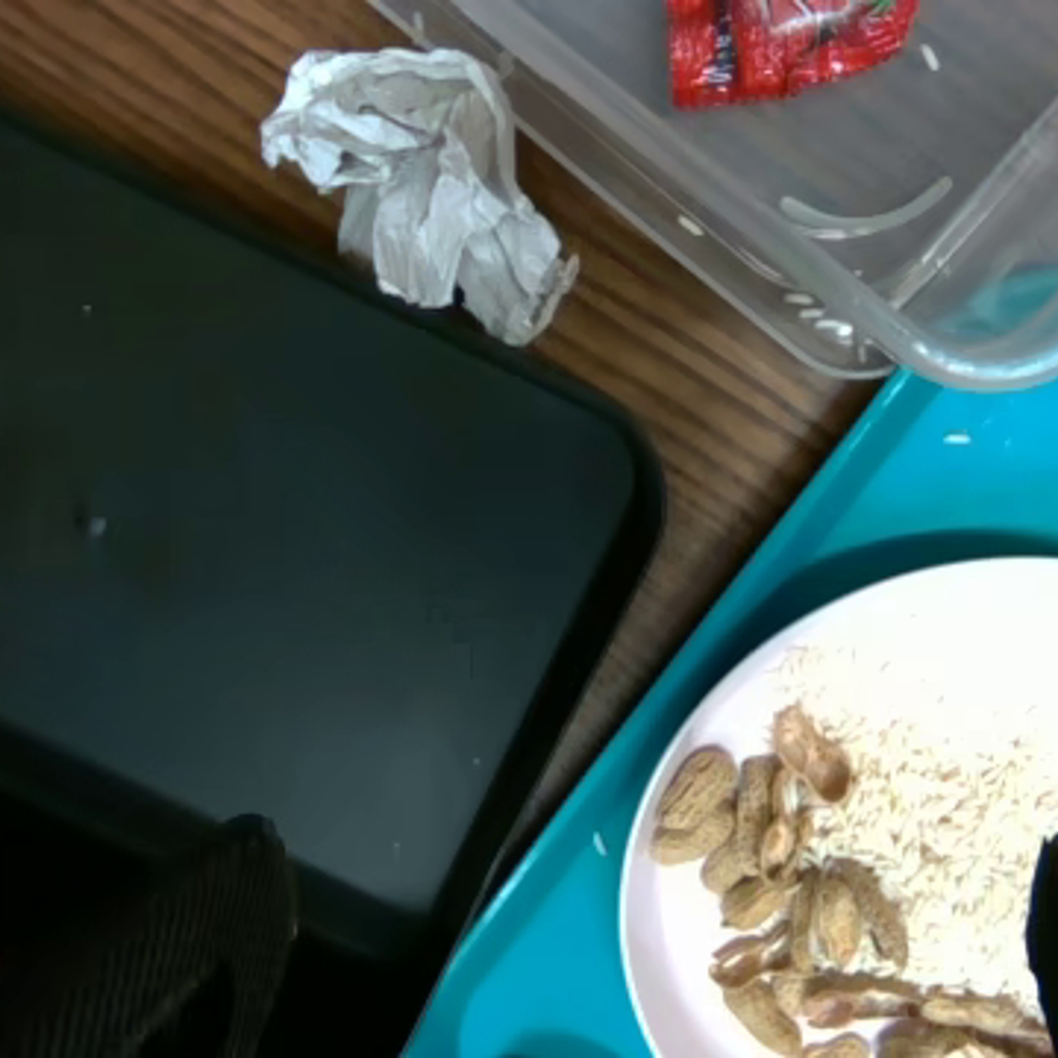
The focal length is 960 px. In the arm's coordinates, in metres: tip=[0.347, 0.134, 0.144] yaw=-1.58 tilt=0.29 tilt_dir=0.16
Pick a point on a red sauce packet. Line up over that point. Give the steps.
Red sauce packet: at (756, 48)
Spot straight below the gripper: (690, 564)
Gap right in the picture ≈ 0.013 m
Gap up in the picture ≈ 0.114 m
Picture right, in the arm's axes = (cos(yaw), sin(yaw)) = (cos(-1.58), sin(-1.58)) = (-0.009, -1.000)
Picture up, in the arm's axes = (-sin(yaw), cos(yaw)) = (1.000, -0.009)
Move = gap right · picture right + gap up · picture up = 0.013 · (-0.009, -1.000) + 0.114 · (1.000, -0.009) = (0.114, -0.014) m
Target = tip + move = (0.347, 0.134) + (0.114, -0.014) = (0.461, 0.120) m
Distance to move = √(0.114² + (-0.014)²) = 0.115 m
Already lined up (within 0.02 m)? 0.115 ≥ 0.02, so no
